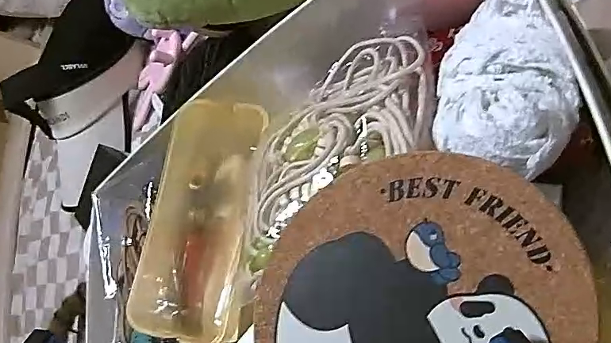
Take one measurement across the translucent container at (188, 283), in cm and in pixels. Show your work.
Physical span ≈ 12.1 cm
Edges: (179, 340), (213, 101)
Span in pixels = √((213 − 179)² + (340 − 101)²) = 241 px
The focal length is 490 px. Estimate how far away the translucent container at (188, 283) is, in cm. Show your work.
Depth = focal length × physical span / span in pixels = 490 × 12.1 / 241 = 24.6 cm
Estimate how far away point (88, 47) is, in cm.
56.3
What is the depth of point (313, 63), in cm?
22.1
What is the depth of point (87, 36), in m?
0.563
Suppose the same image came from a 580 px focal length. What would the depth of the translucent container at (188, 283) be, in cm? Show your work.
Depth = focal length × physical span / span in pixels = 580 × 12.1 / 241 = 29.1 cm
